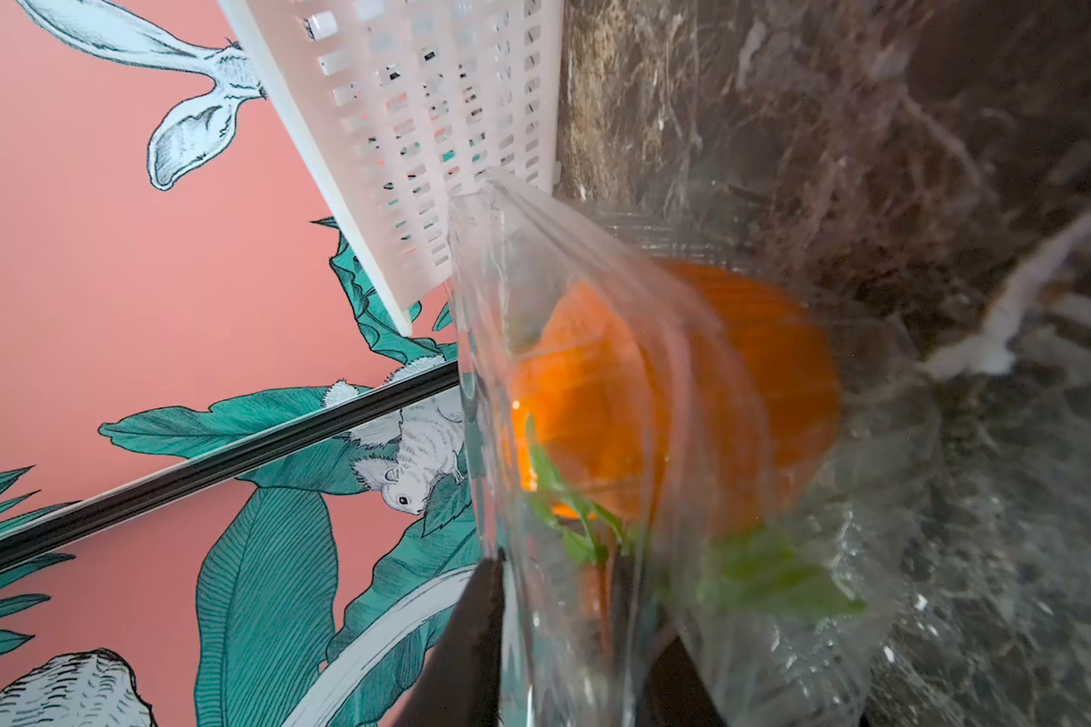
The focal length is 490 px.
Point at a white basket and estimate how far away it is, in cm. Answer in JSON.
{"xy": [405, 61], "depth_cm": 14.7}
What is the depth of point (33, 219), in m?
0.421
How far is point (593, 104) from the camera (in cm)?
20.7
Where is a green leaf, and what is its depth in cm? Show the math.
Pixel: (267, 584)
Edges: (197, 607), (333, 608)
Apparent size = √((333 - 197)² + (608 - 607)²) = 136 px
Real size ≈ 19.0 cm
Distance = focal length × real size / apparent size = 490 × 19.0 / 136 = 68.5 cm
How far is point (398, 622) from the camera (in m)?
0.671
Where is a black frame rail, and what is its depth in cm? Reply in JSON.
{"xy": [96, 514], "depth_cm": 73.3}
